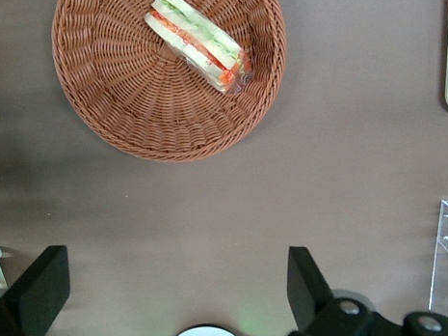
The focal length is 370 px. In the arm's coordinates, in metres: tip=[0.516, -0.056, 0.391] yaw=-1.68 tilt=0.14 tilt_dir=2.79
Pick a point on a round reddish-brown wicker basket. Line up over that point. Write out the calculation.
Round reddish-brown wicker basket: at (136, 94)
Spot straight below the gripper: (207, 90)
Offset right in the image ≈ -0.100 m
Offset up in the image ≈ -0.006 m
Image right, in the arm's axes = (cos(yaw), sin(yaw)) = (cos(-1.68), sin(-1.68)) = (-0.109, -0.994)
Image up, in the arm's axes = (-sin(yaw), cos(yaw)) = (0.994, -0.109)
Move = offset right · image right + offset up · image up = -0.100 · (-0.109, -0.994) + (-0.006) · (0.994, -0.109) = (0.005, 0.100) m
Goal = tip + move = (0.516, -0.056) + (0.005, 0.100) = (0.521, 0.044) m
Length of the move = √(0.005² + 0.100²) = 0.100 m
Already lined up (within 0.02 m)? 0.100 ≥ 0.02, so no
